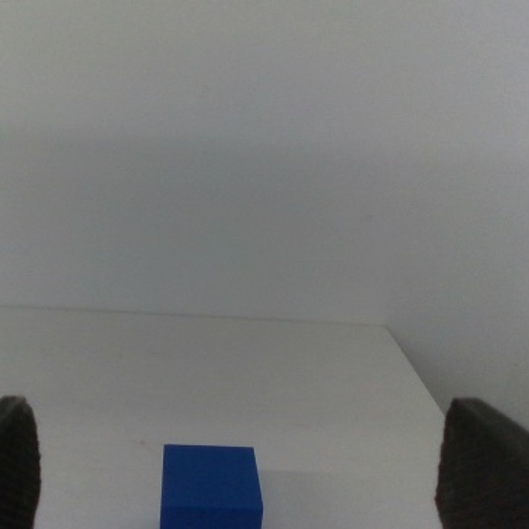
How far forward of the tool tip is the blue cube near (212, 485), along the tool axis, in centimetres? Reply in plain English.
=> Along the tool axis, the blue cube near (212, 485) sits beyond the tool tip by 17.9 cm.
